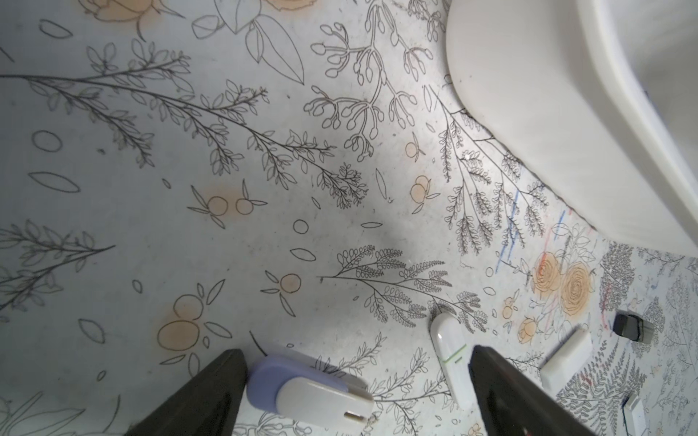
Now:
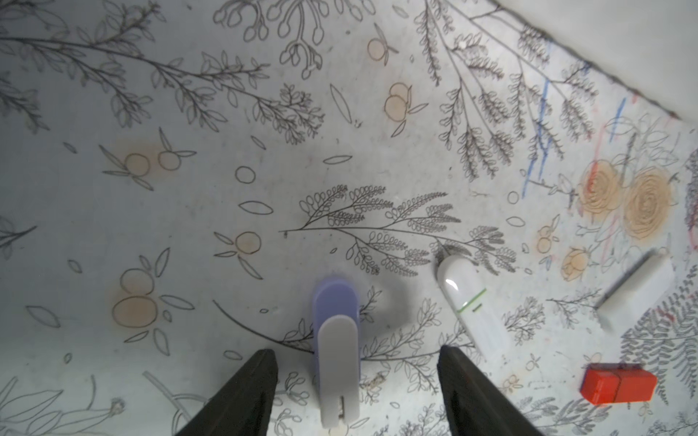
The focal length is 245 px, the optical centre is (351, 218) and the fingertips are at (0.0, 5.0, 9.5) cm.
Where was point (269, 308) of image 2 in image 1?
[294, 343]
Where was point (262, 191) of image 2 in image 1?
[311, 242]
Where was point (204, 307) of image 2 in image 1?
[241, 337]
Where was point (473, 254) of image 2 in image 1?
[457, 313]
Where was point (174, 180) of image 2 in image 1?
[244, 222]
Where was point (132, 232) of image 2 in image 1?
[197, 261]
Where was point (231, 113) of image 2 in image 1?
[301, 177]
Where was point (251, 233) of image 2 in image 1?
[295, 275]
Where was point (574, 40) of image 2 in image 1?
[536, 168]
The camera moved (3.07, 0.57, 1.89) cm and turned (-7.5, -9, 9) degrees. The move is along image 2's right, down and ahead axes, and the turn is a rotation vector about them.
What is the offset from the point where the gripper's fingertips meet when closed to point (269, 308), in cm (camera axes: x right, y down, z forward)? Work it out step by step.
Same point in image 1: (294, 343)
Lens distortion: small
Without the rotation = (294, 343) rotated by (7.5, 9, -9) degrees = (352, 307)
Shift in x = 352 − 269 = 83 px
Pixels from centre = 352 − 351 = 1 px
Depth = (focal length × move right − pixels from centre × move ahead) / shift = (245 × 3.07 − 1 × 1.89) / 83 = (752.15 − 1.89) / 83 = 750.26 / 83 = 9.0 cm
Right of the camera ≈ -3.0 cm
Down from the camera ≈ 3.1 cm
From the fingertips = (right, down, depth) − fingertips = (-3.0, 3.1, 9.0) − (0.0, 5.0, 9.5) = (-3.0, -1.9, -0.5) cm
Is that point where the fingertips would close? no
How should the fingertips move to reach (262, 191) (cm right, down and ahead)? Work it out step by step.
Same point in image 1: (311, 242)
Lens distortion: small
Without the rotation = (311, 242) rotated by (7.5, 9, -9) degrees = (352, 213)
Shift in x = 352 − 262 = 90 px
Pixels from centre = 352 − 351 = 1 px
Depth = (focal length × move right − pixels from centre × move ahead) / shift = (245 × 3.07 − 1 × 1.89) / 90 = (752.15 − 1.89) / 90 = 750.26 / 90 = 8.3 cm
Right of the camera = (x − centre x) × depth / focal length = (262 − 351) × 8.3 / 245 = -3.0 cm
Down from the camera = (y − centre y) × depth / focal length = (191 − 218) × 8.3 / 245 = -0.9 cm
From the fingertips = (right, down, depth) − fingertips = (-3.0, -0.9, 8.3) − (0.0, 5.0, 9.5) = (-3.0, -5.9, -1.2) cm
Is that point where the fingertips would close? no
